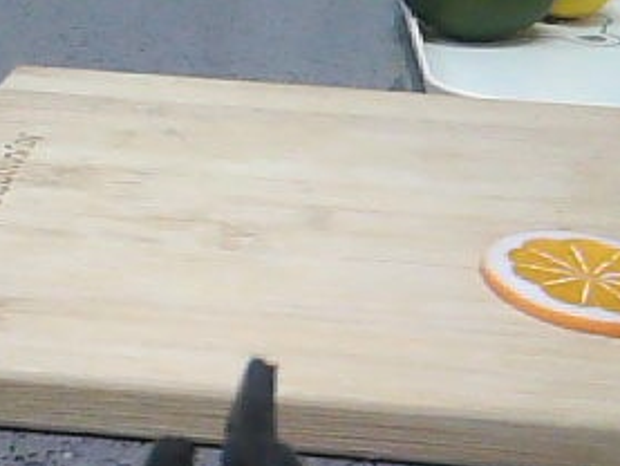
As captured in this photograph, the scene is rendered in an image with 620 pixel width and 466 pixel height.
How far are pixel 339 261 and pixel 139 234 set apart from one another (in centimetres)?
6.0

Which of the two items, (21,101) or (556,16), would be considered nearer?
(21,101)

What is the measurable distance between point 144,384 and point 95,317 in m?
0.032

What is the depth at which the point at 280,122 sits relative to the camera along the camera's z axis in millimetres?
426

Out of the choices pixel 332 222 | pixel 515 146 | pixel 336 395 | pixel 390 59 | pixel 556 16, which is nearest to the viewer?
pixel 336 395

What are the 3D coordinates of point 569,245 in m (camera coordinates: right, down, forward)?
(0.076, 0.004, 0.331)

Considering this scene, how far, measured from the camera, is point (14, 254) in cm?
30.5

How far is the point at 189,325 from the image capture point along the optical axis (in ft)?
0.908

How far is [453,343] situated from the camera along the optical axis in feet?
0.920

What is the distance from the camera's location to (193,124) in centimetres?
41.6

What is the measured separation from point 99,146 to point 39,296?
11.4cm

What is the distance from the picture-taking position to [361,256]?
322 millimetres

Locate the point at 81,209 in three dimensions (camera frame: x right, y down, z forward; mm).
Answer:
(-71, -7, 337)

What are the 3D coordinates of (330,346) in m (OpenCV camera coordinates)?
(0.005, 0.028, 0.274)

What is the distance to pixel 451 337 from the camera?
283mm

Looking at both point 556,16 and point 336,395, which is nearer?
point 336,395

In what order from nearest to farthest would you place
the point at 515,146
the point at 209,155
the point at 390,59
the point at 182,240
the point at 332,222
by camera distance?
the point at 182,240 → the point at 332,222 → the point at 209,155 → the point at 515,146 → the point at 390,59

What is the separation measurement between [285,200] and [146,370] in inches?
4.43

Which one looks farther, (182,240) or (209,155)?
(209,155)

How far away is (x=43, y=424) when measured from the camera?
0.255m

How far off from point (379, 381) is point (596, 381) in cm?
5.3

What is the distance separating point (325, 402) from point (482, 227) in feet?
0.381

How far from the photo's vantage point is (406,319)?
0.289 m
